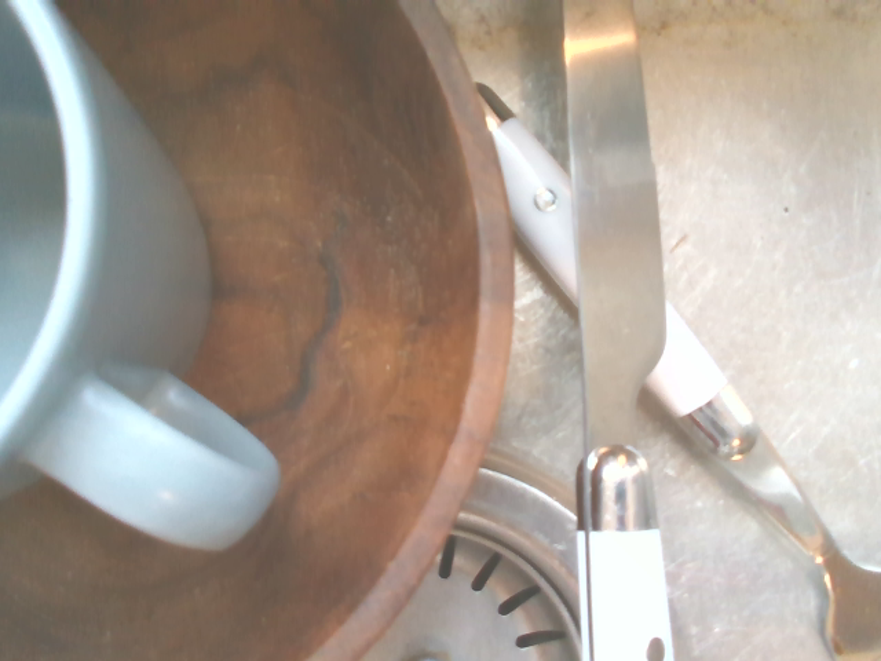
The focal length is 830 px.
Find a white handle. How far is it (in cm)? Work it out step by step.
Pixel: (163, 460)
Edges: (67, 397), (255, 522)
Size in the image = √((255 − 67)² + (522 − 397)²) = 226 px
Actual size ≈ 3.0 cm
Distance = focal length × actual size / size in the image = 830 × 3.0 / 226 = 11.0 cm
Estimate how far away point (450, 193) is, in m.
0.146
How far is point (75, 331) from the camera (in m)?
0.100
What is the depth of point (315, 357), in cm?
17.8
